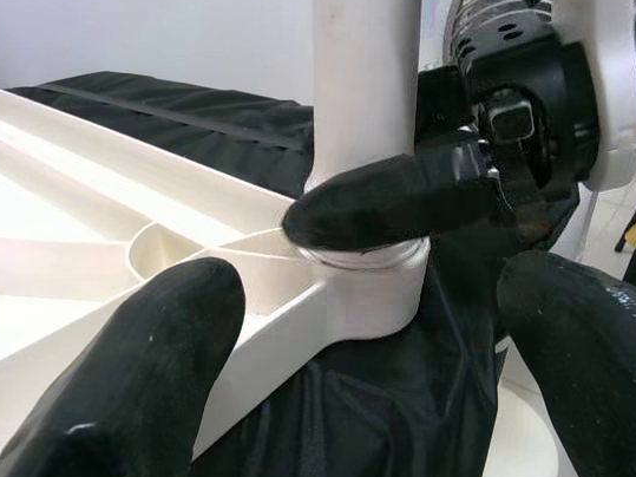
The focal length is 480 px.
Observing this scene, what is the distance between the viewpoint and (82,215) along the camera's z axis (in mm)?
263

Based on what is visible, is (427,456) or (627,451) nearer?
(627,451)

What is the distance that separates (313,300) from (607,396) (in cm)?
11.6

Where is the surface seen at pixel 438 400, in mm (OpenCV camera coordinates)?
(42, 56, 165)

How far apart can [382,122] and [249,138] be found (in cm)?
23.5

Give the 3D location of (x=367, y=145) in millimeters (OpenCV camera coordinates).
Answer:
(17, -32, 168)

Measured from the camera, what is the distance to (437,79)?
18.4 cm

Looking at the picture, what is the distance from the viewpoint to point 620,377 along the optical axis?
0.06m

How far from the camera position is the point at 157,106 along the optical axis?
45.2cm

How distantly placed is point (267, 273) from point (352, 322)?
0.04 m

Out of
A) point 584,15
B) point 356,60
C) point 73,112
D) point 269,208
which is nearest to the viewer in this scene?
point 584,15

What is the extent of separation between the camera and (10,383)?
0.447 ft

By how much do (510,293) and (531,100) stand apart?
7.3 cm

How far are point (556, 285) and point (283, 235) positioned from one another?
132 mm

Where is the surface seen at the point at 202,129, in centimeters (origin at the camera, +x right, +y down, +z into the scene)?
(-9.5, -9.0, 40.0)

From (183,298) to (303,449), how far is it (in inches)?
3.50

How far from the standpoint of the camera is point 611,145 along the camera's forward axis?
13.8 centimetres

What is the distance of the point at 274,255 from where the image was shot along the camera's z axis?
20.0cm

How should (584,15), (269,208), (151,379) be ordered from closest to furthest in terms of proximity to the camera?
(151,379) < (584,15) < (269,208)

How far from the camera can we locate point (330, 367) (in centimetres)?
17.6

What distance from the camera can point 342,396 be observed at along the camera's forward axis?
162 mm

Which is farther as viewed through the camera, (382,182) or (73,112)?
(73,112)

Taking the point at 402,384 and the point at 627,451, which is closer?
the point at 627,451
